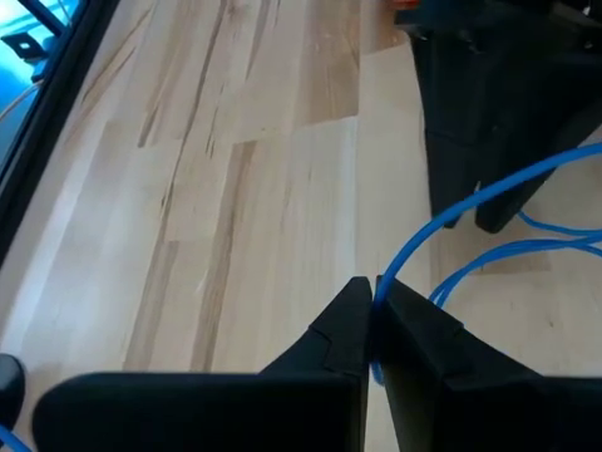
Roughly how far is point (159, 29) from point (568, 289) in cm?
39.6

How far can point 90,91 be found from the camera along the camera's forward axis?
38.6 centimetres

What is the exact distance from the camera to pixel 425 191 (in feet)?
0.679

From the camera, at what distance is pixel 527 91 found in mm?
131

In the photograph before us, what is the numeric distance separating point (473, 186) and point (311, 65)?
177 millimetres

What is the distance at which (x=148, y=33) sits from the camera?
1.298 ft

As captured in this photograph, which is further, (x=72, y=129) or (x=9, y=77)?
(x=9, y=77)

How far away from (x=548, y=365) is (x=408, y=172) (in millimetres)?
113

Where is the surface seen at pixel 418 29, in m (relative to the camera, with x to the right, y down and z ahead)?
(0.041, -0.069, 0.140)

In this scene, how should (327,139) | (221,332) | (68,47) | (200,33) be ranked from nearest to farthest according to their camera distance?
(221,332) → (327,139) → (200,33) → (68,47)

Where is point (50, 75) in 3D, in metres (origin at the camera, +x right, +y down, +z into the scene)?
(-0.231, -0.139, 0.389)

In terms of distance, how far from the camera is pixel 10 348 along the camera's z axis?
269mm

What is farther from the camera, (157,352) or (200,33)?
(200,33)

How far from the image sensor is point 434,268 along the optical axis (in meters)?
0.187

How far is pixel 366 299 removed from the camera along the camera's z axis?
88 mm

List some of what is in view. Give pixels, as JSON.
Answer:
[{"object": "blue cord", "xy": [509, 183]}]

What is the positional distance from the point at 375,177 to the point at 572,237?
99 mm

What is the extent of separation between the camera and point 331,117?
0.256 metres
